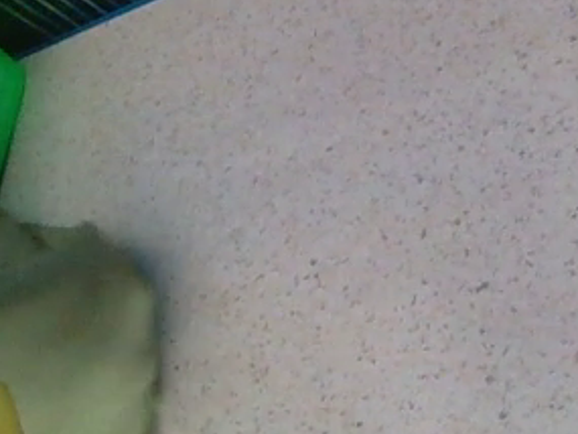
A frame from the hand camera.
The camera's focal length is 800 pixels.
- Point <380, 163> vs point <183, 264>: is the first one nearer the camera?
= yes
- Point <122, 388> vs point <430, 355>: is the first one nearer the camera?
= no
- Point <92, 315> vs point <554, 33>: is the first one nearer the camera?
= no
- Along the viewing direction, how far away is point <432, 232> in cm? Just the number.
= 41.4
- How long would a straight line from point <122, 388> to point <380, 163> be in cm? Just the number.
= 19.0
